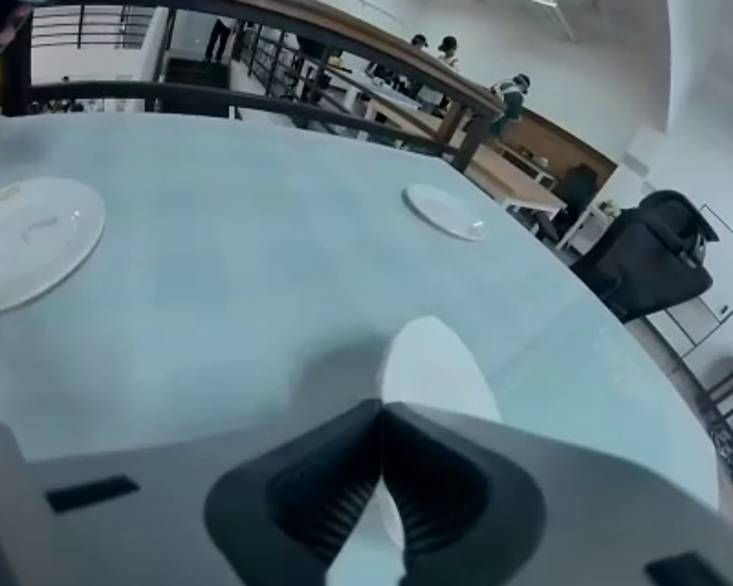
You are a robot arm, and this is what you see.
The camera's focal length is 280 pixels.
What's the depth of the spot at (634,310) in this frame, in inches? Return JSON. -> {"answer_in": 32.1}
The spot at (167,297) is how far from the camera, in inches? Return JSON. -> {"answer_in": 6.8}
depth of the spot at (303,26)
Give it in inches. Return JSON. -> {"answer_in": 15.9}
Need the farther of the spot at (585,54) and the spot at (495,365) from the camera. Return JSON. -> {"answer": "spot at (585,54)"}
Is the spot at (488,101) at a shallower depth than the spot at (142,330)? Return JSON. -> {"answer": false}
Kindly provide the distance between the spot at (495,365) and the spot at (303,26). Give it in inches. Return JSON. -> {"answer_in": 26.6}
how far between the spot at (634,310) and the spot at (167,297)
Give it in inches. Return JSON. -> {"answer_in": 53.3}
